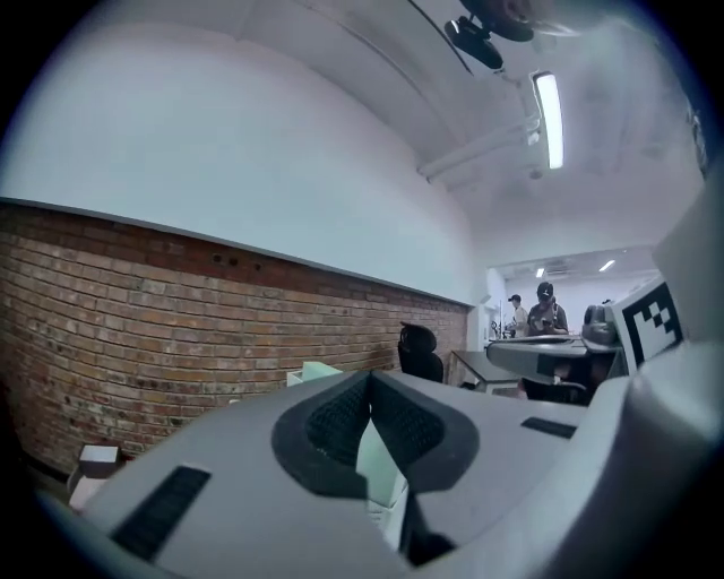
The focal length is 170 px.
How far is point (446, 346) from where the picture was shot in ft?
6.610

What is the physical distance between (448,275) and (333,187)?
60.87 inches

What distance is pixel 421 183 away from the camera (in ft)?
5.333

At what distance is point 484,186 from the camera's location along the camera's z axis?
2.067 m

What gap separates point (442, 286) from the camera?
171.2 cm

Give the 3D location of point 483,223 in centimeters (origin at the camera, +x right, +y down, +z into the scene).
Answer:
(216.4, -118.3, 265.8)

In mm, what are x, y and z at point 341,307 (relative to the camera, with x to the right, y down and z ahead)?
(-149, 118, 1027)

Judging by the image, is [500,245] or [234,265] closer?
[234,265]

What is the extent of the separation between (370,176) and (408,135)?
105.5 cm

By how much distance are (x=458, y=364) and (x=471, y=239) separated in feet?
7.101

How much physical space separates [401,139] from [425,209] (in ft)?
2.762

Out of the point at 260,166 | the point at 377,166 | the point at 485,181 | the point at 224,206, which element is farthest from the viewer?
the point at 485,181

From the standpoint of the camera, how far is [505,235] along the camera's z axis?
93.83 inches

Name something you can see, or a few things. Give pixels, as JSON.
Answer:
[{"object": "holder", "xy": [384, 481]}]

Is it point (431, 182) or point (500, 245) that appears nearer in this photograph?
point (431, 182)

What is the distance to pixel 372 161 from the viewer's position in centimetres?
113.8

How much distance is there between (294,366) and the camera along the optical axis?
0.801 meters

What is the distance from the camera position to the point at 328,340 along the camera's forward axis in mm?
951
